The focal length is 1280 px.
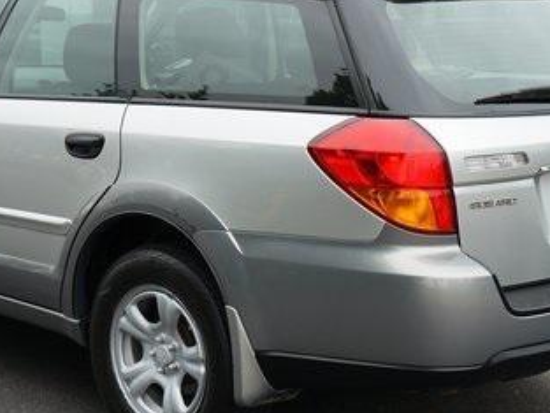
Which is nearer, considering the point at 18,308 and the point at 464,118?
the point at 464,118

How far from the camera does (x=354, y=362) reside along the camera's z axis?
3.80 m

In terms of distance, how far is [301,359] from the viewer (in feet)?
12.7

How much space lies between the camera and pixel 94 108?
4.49 meters

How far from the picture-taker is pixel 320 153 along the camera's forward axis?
12.5 feet

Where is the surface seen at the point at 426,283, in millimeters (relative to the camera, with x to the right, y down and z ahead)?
(428, 219, 3647)

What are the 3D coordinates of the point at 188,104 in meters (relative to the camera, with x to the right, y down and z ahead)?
(-0.29, -0.34, 4.24)

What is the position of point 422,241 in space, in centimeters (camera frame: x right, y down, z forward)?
(42, 10, 369)

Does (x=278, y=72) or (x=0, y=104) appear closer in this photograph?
(x=278, y=72)

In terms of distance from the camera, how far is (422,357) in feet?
12.1

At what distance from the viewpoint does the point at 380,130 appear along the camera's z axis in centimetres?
376

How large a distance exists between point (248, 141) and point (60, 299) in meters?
1.07

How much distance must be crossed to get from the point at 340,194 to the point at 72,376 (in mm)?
1972

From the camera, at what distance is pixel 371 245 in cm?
372

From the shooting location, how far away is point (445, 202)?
12.1 feet

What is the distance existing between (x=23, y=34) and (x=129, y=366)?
55.2 inches

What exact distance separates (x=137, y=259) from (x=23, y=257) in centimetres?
64

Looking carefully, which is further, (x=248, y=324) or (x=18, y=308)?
(x=18, y=308)

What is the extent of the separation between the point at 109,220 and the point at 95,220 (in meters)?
0.07

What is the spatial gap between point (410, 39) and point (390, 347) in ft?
3.18

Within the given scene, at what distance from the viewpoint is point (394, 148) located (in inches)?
146
